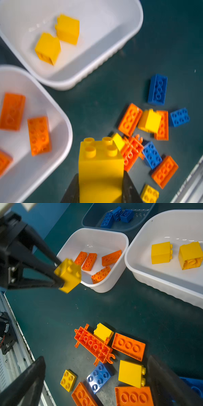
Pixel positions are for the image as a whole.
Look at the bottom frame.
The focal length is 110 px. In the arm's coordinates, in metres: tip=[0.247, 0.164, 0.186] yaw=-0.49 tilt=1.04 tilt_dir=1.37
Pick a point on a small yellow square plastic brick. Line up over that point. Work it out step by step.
Small yellow square plastic brick: pixel (68, 275)
Going straight down, the gripper lands at: (127, 362)
Error right in the image ≈ -0.040 m
Error up in the image ≈ 0.103 m
Image right, in the arm's axes = (cos(yaw), sin(yaw)) = (cos(-0.49), sin(-0.49)) = (0.882, -0.471)
Image up, in the arm's axes = (-sin(yaw), cos(yaw)) = (0.471, 0.882)
Move = error right * image right + error up * image up = -0.040 * (0.882, -0.471) + 0.103 * (0.471, 0.882) = (0.013, 0.110) m
New position = tip + move = (0.247, 0.164) + (0.013, 0.110) = (0.260, 0.274) m
Distance to move = sqrt(0.013^2 + 0.110^2) = 0.111 m
Already lined up (within 0.02 m)? 0.111 >= 0.02, so no
